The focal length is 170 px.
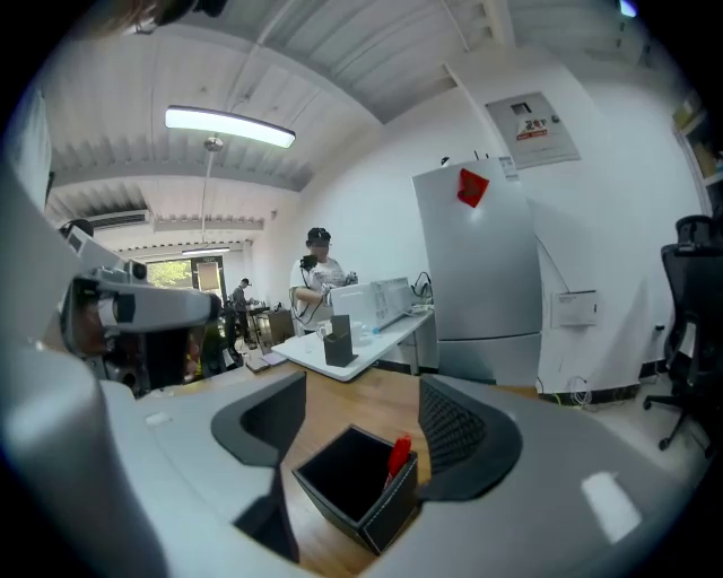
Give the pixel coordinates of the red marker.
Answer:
(398, 456)

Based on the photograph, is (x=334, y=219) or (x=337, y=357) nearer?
(x=337, y=357)

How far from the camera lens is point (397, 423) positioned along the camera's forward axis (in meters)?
0.29

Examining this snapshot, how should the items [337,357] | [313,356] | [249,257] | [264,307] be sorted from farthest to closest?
[249,257] → [264,307] → [313,356] → [337,357]

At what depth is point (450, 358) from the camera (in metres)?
0.78

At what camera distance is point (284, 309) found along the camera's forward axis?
3.22 m

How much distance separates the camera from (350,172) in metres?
1.85

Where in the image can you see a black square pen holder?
(351, 479)

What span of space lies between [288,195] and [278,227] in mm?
800

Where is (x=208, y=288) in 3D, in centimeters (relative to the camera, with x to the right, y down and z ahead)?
(-450.3, -0.7, 397.1)

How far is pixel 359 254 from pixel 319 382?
1590 mm

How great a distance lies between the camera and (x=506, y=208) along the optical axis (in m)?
0.58

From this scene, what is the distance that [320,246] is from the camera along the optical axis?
1.23 m

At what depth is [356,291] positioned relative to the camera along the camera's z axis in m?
0.87

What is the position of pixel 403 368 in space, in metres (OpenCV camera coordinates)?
(0.412, 0.807, 1.603)

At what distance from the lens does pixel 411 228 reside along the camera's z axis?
149.5 centimetres

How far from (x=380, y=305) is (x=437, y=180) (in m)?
0.69

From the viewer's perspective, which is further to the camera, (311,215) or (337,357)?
(311,215)

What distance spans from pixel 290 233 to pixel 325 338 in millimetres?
2838
